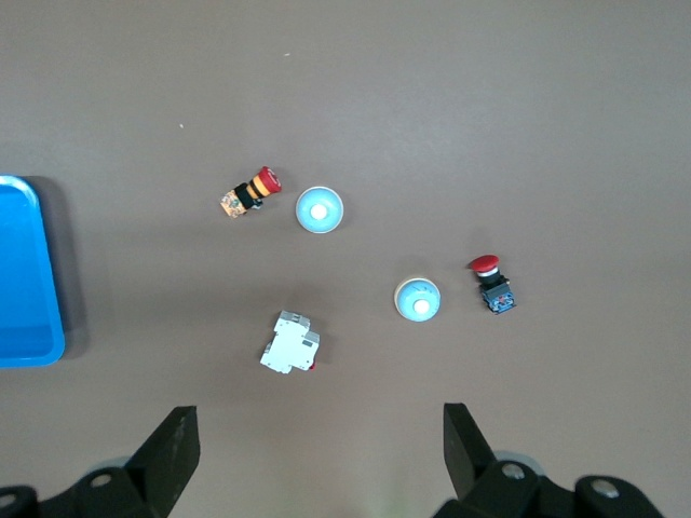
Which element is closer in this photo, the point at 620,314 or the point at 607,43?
the point at 607,43

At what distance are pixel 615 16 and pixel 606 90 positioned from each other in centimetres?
8.9

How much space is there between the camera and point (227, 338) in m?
0.613

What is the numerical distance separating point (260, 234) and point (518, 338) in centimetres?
40.9

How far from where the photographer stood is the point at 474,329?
0.619m

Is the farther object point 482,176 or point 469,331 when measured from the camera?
point 469,331

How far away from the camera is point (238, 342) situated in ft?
2.015

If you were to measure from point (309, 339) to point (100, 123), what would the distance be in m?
0.400

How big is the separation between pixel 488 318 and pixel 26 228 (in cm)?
66.4

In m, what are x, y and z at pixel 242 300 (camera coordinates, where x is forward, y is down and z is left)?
(0.601, 0.057, 0.152)

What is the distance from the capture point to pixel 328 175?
568mm

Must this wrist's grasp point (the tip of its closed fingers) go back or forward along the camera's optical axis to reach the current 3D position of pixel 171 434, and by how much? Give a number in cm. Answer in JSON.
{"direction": "back", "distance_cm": 3.6}

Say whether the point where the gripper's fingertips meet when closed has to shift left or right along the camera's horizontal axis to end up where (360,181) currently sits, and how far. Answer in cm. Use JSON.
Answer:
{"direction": "right", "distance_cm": 2.7}

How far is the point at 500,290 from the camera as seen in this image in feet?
1.898

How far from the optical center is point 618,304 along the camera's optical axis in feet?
2.016

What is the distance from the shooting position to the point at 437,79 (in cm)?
54.6

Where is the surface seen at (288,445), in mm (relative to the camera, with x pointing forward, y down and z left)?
(650, 288, 93)

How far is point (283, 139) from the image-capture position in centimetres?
55.7

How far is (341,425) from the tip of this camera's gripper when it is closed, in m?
0.521

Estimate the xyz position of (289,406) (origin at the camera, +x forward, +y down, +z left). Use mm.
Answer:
(637, 223, 89)

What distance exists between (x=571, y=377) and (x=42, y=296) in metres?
0.790

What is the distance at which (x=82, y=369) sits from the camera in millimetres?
617

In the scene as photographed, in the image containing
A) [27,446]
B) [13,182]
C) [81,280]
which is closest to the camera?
[13,182]

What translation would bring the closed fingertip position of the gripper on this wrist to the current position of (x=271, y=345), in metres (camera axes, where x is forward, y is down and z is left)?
(0.417, 0.059, 0.095)

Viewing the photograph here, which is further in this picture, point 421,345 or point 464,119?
point 421,345

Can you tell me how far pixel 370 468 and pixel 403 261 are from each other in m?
0.340

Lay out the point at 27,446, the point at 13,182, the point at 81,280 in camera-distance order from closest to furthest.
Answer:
the point at 13,182 < the point at 81,280 < the point at 27,446
